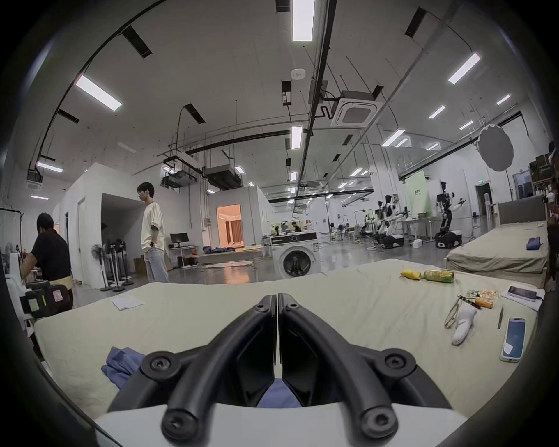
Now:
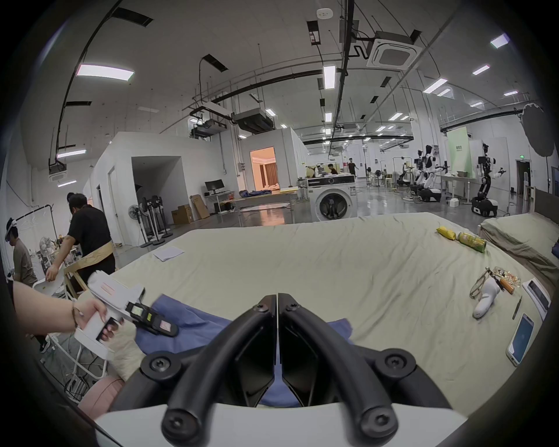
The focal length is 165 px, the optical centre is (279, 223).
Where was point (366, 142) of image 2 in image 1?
[329, 199]
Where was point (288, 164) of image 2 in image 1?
[253, 222]
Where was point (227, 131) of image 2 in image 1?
[196, 184]
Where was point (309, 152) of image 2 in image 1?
[274, 210]
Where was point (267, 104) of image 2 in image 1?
[236, 162]
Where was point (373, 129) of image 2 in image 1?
[335, 185]
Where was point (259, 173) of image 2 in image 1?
[224, 229]
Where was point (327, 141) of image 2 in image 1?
[292, 200]
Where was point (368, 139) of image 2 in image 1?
[330, 195]
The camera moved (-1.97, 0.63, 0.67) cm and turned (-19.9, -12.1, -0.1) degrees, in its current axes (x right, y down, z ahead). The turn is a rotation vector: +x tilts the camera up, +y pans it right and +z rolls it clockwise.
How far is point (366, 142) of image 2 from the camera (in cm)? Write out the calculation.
Match in image 1: (329, 199)
Lens distortion: too large to triangulate
Depth ≈ 693.1 cm
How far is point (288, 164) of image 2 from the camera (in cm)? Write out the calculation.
Match in image 1: (253, 222)
Lens distortion: small
Without the rotation = (253, 222) rotated by (19.9, 12.1, 0.1) degrees = (288, 162)
Shift in y = 162 - 164 = -2 px, too small to triangulate
Depth ≈ 666.9 cm
